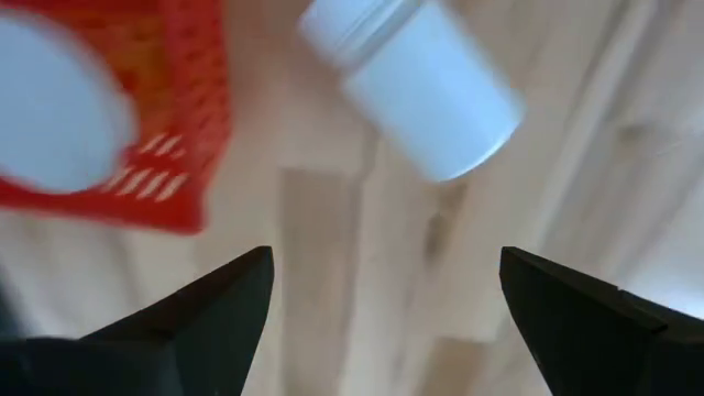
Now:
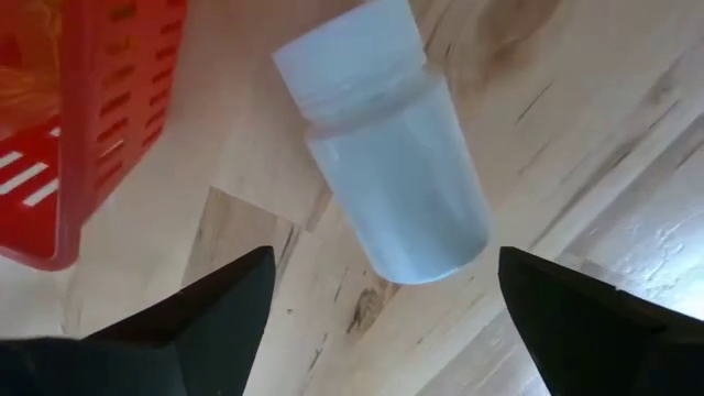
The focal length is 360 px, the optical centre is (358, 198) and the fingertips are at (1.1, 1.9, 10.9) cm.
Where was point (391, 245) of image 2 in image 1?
[431, 146]
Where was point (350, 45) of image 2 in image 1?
out of view
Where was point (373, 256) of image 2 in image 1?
[421, 164]
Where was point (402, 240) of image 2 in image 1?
[438, 137]
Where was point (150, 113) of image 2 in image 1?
[221, 114]
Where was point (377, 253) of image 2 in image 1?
[423, 158]
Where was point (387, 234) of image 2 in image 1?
[425, 137]
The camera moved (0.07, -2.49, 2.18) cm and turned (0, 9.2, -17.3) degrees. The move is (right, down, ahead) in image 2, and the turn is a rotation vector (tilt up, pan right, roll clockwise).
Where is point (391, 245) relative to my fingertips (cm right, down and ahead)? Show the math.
In image 1: (431, 146)
Lens distortion: small
With the camera's turn undone = (431, 146) rotated by (0, -9.2, 17.3) degrees = (385, 162)
Disparity in y = 162 - 245 = -83 px
Pixels from centre = 162 - 198 = -36 px
Depth = (focal length × move down - pixels from centre × move ahead) / disparity = (360 × (-2.49) - (-36) × 2.18) / (-83) = (-896.4 - (-78.48)) / (-83) = -817.92 / (-83) = 9.9 cm
Right of the camera = (x - centre x) × depth / focal length = (391 - 358) × 9.9 / 360 = 0.9 cm
Down from the camera = (y - centre y) × depth / focal length = (245 - 198) × 9.9 / 360 = 1.3 cm
From the fingertips = (right, down, depth) - fingertips = (0.9, 1.3, 9.9) - (1.1, 1.9, 10.9) = (-0.2, -0.6, -1.0) cm
Would the fingertips close on that exact spot? yes
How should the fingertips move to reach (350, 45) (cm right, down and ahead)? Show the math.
In image 1: out of view, so can't triangulate
Depth ≈ 7.8 cm
Right of the camera = (x - centre x) × depth / focal length = (350 - 358) × 7.8 / 360 = -0.2 cm
Down from the camera = (y - centre y) × depth / focal length = (45 - 198) × 7.8 / 360 = -3.3 cm
From the fingertips = (right, down, depth) - fingertips = (-0.2, -3.3, 7.8) - (1.1, 1.9, 10.9) = (-1.3, -5.2, -3.1) cm
Would the fingertips close on that exact spot? no
